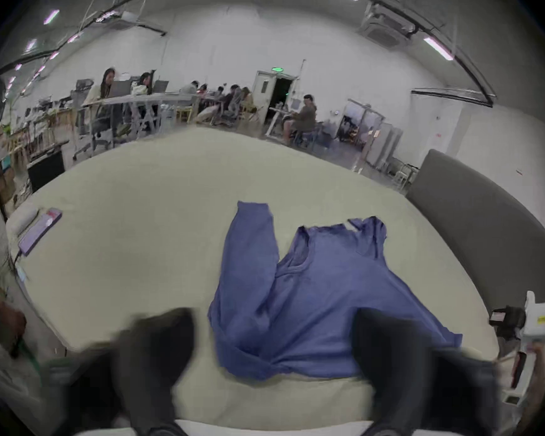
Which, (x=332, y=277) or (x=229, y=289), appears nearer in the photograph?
(x=229, y=289)

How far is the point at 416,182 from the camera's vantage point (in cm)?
119.1

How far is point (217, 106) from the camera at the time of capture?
3.79 metres

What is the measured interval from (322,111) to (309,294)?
285.12 inches

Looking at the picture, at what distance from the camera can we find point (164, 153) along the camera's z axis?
683mm

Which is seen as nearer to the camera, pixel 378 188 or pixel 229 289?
pixel 229 289

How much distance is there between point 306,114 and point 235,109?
5.841 ft

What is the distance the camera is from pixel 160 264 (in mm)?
270

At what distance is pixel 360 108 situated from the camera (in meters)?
5.73

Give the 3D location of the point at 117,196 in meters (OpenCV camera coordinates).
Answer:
(-0.428, -0.067, 0.374)

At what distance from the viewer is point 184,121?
4.18 meters

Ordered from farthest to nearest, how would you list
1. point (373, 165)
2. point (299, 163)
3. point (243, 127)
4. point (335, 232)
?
point (373, 165) > point (243, 127) > point (299, 163) > point (335, 232)

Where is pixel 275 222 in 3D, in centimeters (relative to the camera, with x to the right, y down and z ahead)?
(0.7, 1.2, 46.7)

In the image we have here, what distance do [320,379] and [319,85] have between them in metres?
7.48

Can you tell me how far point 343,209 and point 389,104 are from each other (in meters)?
7.76

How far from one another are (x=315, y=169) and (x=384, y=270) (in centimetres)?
76.0

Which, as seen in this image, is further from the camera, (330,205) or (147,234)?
(330,205)

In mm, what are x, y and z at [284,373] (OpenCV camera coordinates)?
(18, 221, 192)

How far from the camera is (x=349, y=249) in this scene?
1.447 ft

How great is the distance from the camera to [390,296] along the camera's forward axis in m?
0.33

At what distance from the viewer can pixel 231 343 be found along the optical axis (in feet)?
0.64

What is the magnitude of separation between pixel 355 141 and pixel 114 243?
8230mm

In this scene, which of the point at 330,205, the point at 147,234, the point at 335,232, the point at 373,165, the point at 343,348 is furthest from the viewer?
the point at 373,165
